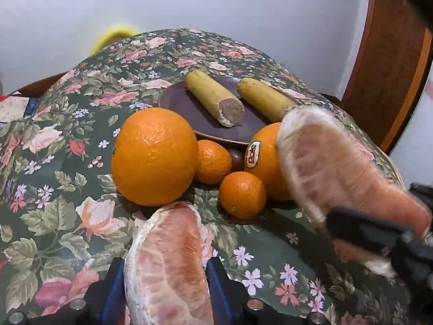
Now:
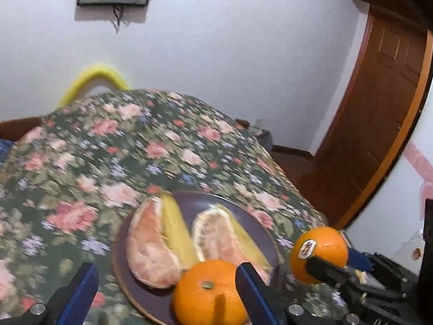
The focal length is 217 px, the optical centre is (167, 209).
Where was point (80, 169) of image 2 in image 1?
[119, 74]
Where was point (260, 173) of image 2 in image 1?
[283, 79]
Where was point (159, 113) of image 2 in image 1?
[183, 42]
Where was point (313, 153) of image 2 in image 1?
[340, 98]
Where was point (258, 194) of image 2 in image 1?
[283, 89]
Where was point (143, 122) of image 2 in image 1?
[170, 45]
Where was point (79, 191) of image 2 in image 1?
[120, 87]
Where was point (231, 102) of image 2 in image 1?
hidden
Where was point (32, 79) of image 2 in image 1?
[52, 49]
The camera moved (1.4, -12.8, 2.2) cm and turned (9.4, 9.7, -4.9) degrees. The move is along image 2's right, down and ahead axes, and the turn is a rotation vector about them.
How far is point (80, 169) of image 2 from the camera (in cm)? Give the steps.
Match in image 1: (119, 74)
Lens distortion: too large to triangulate
Depth ~ 31.7 cm
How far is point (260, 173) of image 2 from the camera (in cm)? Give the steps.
Match in image 1: (283, 79)
Lens distortion: too large to triangulate
Depth ~ 42.6 cm
